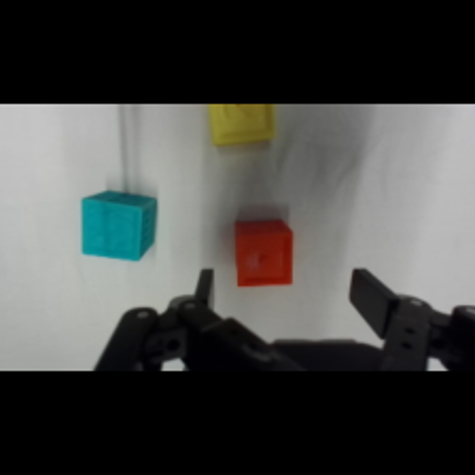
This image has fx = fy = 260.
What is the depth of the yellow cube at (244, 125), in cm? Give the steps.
Real size ≈ 5.4 cm
Endpoints: (210, 125), (274, 125)
Apparent size = 274 − 210 = 64 px
Depth = focal length × real size ÷ apparent size = 260 × 5.4 ÷ 64 = 21.9 cm
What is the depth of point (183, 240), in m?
0.299
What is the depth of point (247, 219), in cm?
29.2
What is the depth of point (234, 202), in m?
0.287
